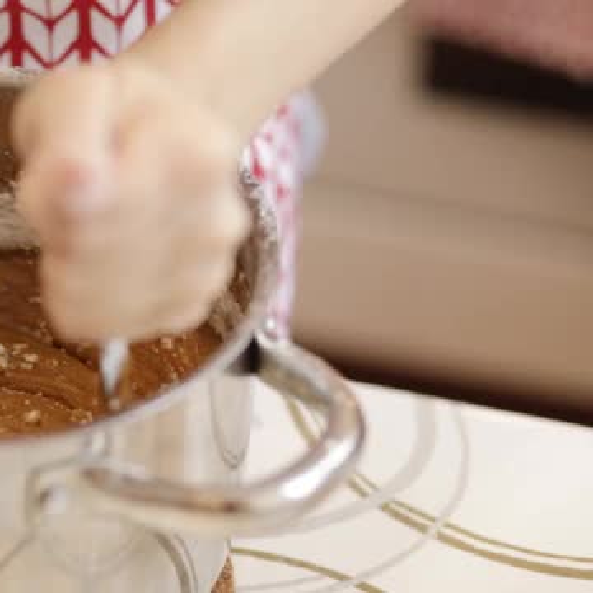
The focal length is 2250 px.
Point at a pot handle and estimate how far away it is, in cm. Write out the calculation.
Pixel: (261, 493)
Opposite edges: (129, 519), (356, 401)
Size in the image = √((356 - 129)² + (519 - 401)²) = 256 px
Real size ≈ 8.0 cm
Depth = focal length × real size / size in the image = 2250 × 8.0 / 256 = 70.3 cm
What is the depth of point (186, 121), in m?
0.648
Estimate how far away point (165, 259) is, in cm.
66.1
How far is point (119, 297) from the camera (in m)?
0.665
